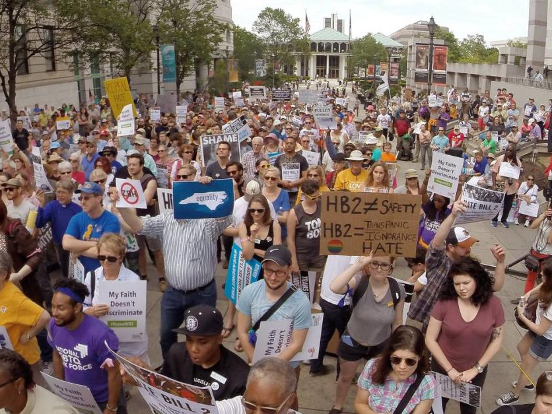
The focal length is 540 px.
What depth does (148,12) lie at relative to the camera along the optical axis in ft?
99.4

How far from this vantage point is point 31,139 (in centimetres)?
1372

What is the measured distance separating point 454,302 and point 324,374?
1930 millimetres

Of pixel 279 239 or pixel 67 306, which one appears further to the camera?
pixel 279 239

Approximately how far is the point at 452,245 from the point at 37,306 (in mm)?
3525

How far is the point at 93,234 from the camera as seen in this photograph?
527cm

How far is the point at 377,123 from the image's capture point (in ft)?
72.9

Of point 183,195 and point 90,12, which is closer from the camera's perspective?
point 183,195

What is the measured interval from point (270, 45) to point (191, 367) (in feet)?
252

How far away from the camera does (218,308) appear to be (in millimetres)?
7179

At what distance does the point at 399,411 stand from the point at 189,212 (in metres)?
2.43

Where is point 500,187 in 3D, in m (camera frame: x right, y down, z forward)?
(4.96, -0.44, 11.90)

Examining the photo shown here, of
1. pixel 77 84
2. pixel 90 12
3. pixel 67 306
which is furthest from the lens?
pixel 77 84

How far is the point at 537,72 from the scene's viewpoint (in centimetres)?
4048

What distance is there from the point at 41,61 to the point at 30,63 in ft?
3.84

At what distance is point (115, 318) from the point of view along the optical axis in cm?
414

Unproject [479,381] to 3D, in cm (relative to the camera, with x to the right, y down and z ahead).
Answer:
(163, 140, 431)

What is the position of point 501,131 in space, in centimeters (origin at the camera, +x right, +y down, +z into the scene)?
(904, -305, 2158)

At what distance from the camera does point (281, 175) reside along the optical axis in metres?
9.04

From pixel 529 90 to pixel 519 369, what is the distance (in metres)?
34.9

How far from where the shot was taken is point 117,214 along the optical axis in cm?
591

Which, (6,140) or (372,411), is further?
(6,140)

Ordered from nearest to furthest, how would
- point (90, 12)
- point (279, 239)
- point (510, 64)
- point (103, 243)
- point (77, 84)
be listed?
point (103, 243), point (279, 239), point (90, 12), point (77, 84), point (510, 64)
